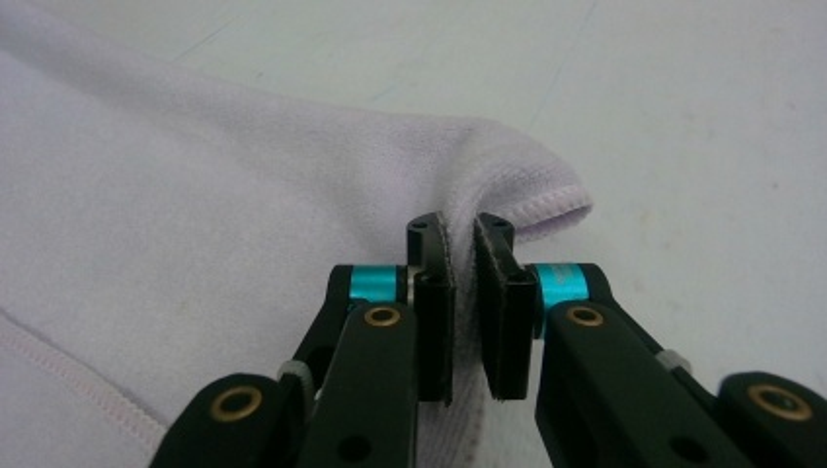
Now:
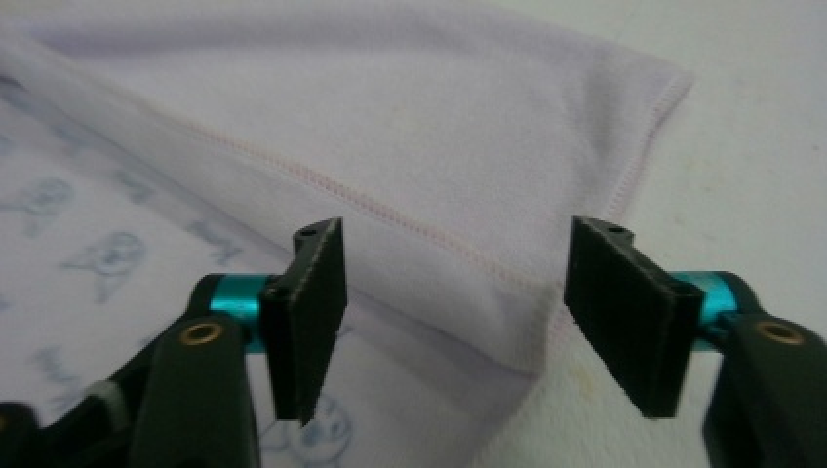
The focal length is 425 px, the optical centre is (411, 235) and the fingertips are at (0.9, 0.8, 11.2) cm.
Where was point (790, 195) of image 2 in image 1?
[756, 244]
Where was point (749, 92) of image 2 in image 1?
[700, 126]
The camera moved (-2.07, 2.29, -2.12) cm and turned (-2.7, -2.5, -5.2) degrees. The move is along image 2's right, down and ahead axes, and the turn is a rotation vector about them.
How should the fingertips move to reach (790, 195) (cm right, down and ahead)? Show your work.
Match in image 1: (756, 244)
Lens distortion: small
Without the rotation = (756, 244) rotated by (2.7, 2.5, 5.2) degrees = (786, 257)
Shift in y = 257 - 195 = 62 px
Pixels from centre = 257 - 235 = 22 px
Depth = (focal length · move down - pixels from centre · move ahead) / shift = (425 · 2.29 - 22 · (-2.12)) / 62 = (973.25 - (-46.64)) / 62 = 1019.89 / 62 = 16.4 cm
Right of the camera ≈ 14.8 cm
Down from the camera ≈ -1.5 cm
From the fingertips = (right, down, depth) - fingertips = (14.8, -1.5, 16.4) - (0.9, 0.8, 11.2) = (13.9, -2.3, 5.2) cm
Is that point where the fingertips would close? no
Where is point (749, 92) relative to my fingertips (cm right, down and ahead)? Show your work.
Match in image 1: (700, 126)
Lens distortion: small
Without the rotation = (700, 126) rotated by (2.7, 2.5, 5.2) degrees = (742, 129)
Shift in y = 129 - 92 = 37 px
Pixels from centre = 129 - 235 = -106 px
Depth = (focal length · move down - pixels from centre · move ahead) / shift = (425 · 2.29 - (-106) · (-2.12)) / 37 = (973.25 - 224.72) / 37 = 748.53 / 37 = 20.2 cm
Right of the camera ≈ 16.3 cm
Down from the camera ≈ -6.9 cm
From the fingertips = (right, down, depth) - fingertips = (16.3, -6.9, 20.2) - (0.9, 0.8, 11.2) = (15.4, -7.7, 9.0) cm
Is that point where the fingertips would close? no
